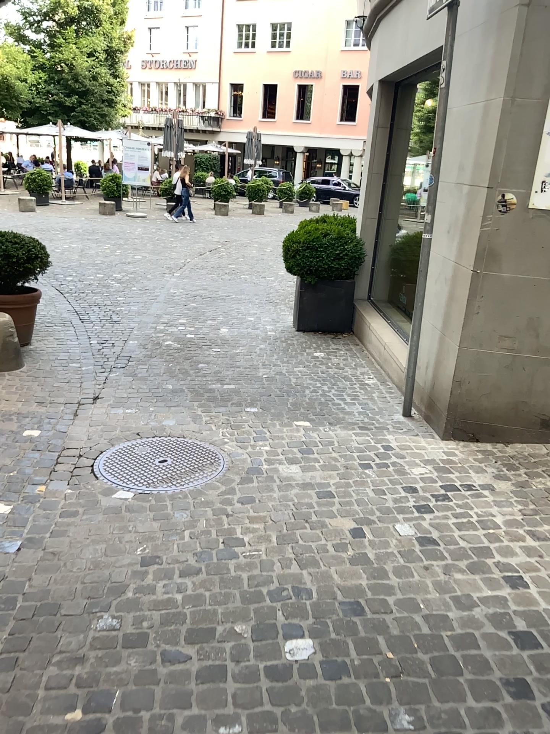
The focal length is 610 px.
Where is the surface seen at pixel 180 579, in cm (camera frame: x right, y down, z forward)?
(-36, 85, 236)

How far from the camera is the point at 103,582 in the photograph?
233cm

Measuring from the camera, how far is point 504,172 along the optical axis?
3.40 m

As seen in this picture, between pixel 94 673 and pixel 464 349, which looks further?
pixel 464 349

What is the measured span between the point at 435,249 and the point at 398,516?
1.90m

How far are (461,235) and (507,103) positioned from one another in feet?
2.51

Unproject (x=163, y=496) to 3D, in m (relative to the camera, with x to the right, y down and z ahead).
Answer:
(-0.54, 0.67, 3.00)

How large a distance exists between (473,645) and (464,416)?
1967mm

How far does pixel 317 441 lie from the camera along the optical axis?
372cm

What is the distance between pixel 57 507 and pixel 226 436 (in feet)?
3.91

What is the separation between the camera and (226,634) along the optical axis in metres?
2.07

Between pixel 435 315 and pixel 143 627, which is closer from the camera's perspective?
pixel 143 627

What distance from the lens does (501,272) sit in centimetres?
356

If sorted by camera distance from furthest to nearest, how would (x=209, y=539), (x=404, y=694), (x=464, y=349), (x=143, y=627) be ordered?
(x=464, y=349) → (x=209, y=539) → (x=143, y=627) → (x=404, y=694)

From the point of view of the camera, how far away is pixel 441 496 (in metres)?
3.06

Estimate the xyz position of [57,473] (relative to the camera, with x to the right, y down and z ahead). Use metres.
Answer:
(-1.12, 0.59, 3.17)

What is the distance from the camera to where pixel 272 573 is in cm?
241

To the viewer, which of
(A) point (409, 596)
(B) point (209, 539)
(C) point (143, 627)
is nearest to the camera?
(C) point (143, 627)

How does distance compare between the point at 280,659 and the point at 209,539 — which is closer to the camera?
the point at 280,659

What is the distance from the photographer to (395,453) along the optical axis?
357cm

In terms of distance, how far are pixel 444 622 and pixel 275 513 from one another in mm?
950

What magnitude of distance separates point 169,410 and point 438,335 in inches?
72.4

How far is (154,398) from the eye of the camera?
171 inches
